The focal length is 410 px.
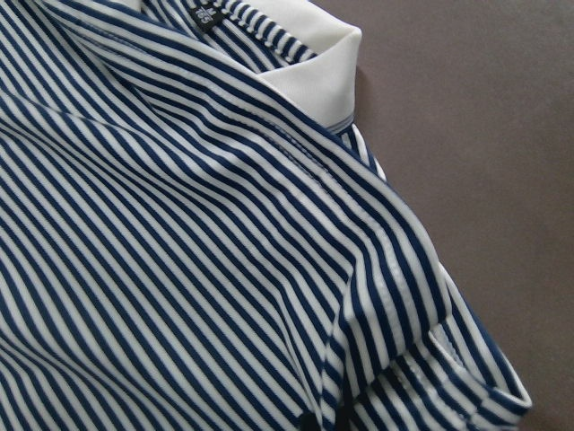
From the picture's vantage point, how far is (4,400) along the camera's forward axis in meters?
0.168

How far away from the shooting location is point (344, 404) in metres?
0.147

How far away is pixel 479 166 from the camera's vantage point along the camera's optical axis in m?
0.177

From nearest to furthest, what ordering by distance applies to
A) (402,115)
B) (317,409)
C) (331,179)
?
(317,409)
(331,179)
(402,115)

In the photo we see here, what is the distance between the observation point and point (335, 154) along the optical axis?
165mm

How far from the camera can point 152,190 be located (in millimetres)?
180

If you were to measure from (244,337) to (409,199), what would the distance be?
8.9 cm

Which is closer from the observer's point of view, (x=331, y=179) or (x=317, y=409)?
(x=317, y=409)

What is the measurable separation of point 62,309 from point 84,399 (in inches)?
1.44

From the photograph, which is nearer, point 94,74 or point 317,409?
point 317,409

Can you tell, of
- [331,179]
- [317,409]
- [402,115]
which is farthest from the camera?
[402,115]

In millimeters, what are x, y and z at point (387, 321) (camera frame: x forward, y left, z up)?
(144, -35, -37)

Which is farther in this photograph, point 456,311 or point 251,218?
point 251,218

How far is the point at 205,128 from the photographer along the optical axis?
0.586 feet

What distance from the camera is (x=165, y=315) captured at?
0.167 metres

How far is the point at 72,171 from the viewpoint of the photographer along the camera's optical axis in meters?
0.190

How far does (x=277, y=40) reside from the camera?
195 millimetres

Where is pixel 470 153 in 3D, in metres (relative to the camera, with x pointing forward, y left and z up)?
(0.180, -0.079, 0.026)

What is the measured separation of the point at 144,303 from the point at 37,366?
0.051 meters

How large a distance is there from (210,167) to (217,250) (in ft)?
0.114

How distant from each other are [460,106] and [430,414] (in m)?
0.128

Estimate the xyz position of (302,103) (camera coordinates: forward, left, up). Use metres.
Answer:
(0.179, -0.006, 0.048)

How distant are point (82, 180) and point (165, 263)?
57 mm
